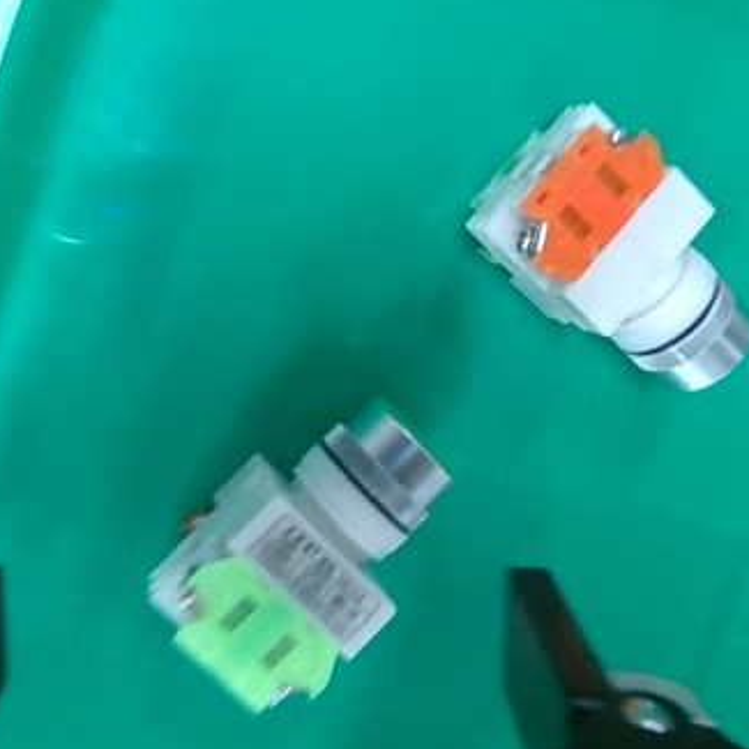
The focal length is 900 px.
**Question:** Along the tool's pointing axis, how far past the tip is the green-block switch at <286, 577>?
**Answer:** 2.1 cm

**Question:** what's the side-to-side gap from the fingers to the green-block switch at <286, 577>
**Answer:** Right by 0.5 cm

